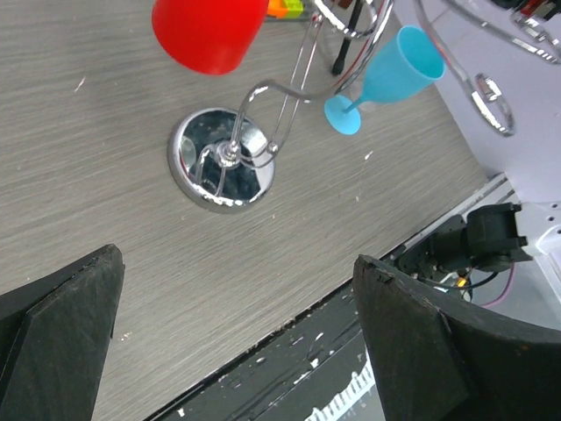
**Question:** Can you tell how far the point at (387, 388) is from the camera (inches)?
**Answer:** Approximately 4.6 in.

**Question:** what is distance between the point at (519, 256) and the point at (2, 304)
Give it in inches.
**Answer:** ~23.3 in

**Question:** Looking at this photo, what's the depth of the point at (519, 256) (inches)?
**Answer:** 20.9 in, roughly.

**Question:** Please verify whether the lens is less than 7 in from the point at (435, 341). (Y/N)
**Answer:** Y.

